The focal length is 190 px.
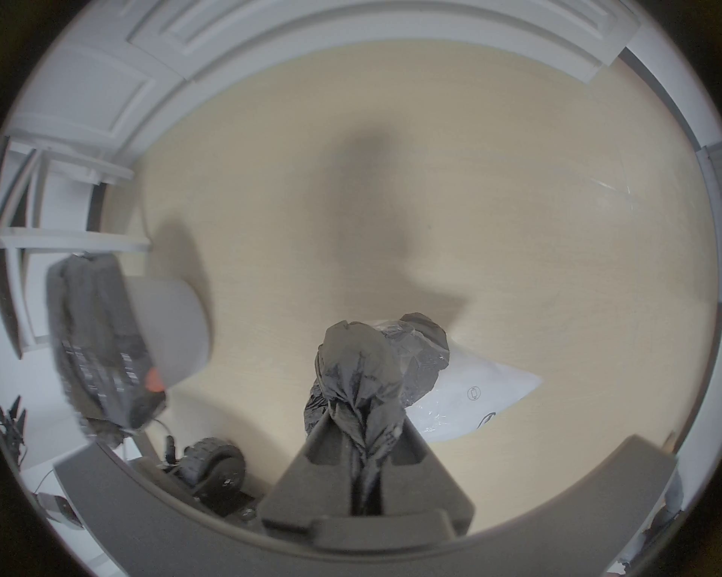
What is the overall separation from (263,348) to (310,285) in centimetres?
11.6

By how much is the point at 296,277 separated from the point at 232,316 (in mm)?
126

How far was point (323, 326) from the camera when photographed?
0.23 metres

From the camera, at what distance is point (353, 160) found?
0.20 metres

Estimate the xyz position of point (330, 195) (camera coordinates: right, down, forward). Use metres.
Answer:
(-0.035, -0.110, 0.213)

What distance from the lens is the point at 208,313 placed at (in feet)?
0.87

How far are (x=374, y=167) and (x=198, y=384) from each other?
47.3cm

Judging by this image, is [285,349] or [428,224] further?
[285,349]

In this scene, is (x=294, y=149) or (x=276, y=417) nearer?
(x=294, y=149)

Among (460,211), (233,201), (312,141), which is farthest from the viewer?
(233,201)

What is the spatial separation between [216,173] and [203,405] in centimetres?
43.7

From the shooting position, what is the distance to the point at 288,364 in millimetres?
240

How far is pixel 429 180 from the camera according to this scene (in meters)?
0.19

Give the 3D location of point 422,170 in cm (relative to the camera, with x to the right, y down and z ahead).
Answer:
(6.9, -13.3, 19.2)

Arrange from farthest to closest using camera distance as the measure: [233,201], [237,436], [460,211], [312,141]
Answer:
[237,436]
[233,201]
[312,141]
[460,211]

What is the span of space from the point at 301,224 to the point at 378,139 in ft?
0.45

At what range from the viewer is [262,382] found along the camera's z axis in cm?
25.2

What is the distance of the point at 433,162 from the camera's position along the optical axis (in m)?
0.19

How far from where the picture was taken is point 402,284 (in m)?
0.21

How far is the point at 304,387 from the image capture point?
0.24 metres

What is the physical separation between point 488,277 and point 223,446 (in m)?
0.54

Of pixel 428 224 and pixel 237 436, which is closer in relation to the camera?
pixel 428 224

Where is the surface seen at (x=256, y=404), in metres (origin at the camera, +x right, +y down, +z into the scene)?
(-0.165, 0.182, 0.260)
